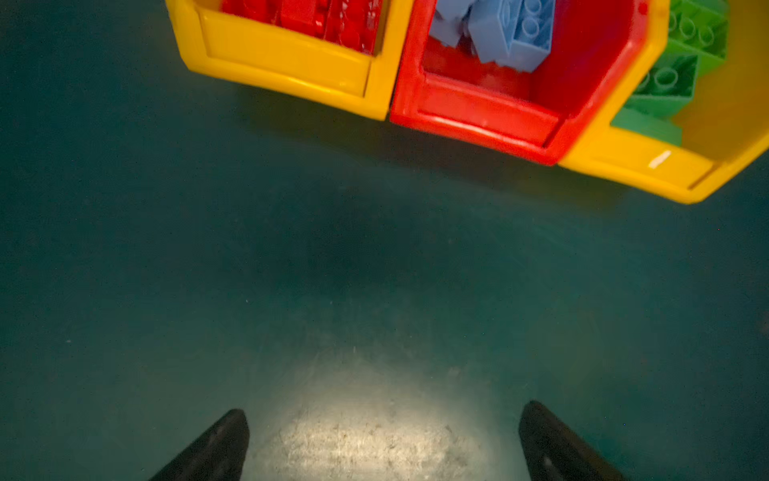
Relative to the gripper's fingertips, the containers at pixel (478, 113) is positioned 61 millimetres right, 84 millimetres up and 118 millimetres forward.
